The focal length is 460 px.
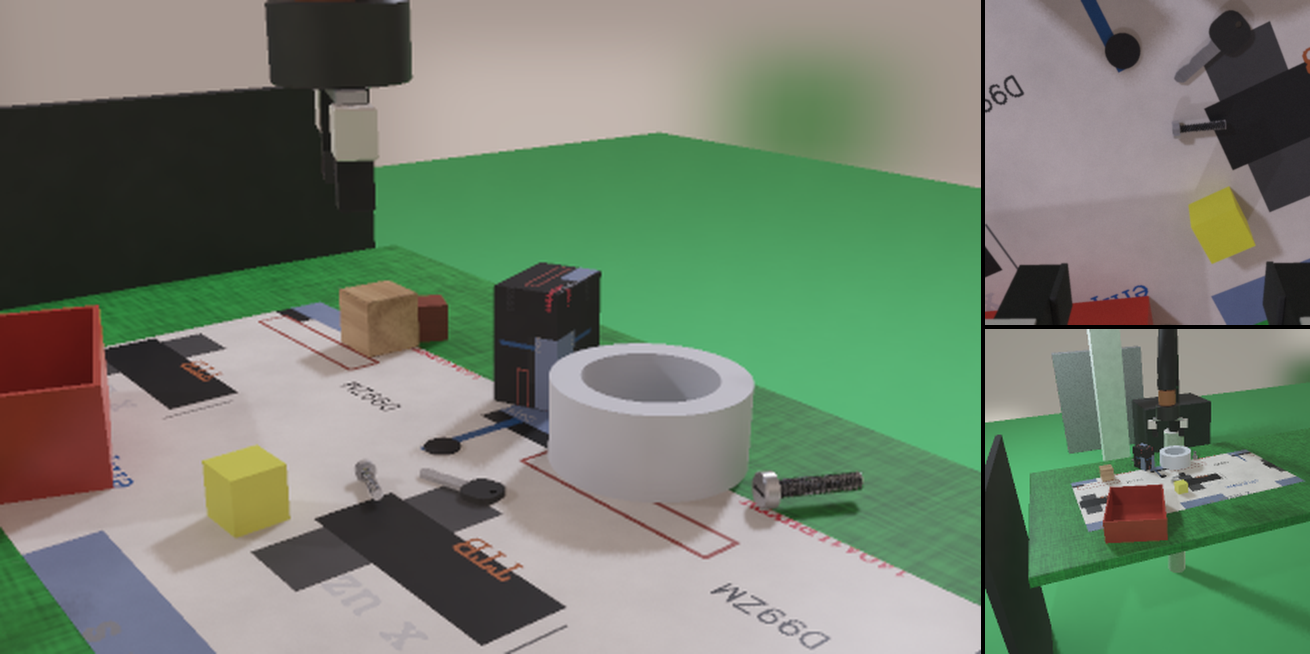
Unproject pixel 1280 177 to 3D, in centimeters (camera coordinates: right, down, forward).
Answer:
(8.7, 1.0, 29.8)

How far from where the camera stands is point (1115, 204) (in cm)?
30.9

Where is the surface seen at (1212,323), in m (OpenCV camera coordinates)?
(0.049, 0.122, 0.346)

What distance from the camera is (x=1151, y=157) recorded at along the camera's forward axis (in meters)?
0.295

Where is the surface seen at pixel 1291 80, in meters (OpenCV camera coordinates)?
(0.087, -0.050, 0.274)

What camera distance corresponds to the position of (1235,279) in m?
0.330

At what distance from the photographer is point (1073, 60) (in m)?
0.273

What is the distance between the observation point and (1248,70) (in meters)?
0.272

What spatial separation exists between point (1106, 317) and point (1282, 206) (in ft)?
0.473

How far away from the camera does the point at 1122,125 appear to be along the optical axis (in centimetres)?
28.8

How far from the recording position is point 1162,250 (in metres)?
0.322

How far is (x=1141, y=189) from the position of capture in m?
0.304

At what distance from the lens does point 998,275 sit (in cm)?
33.4
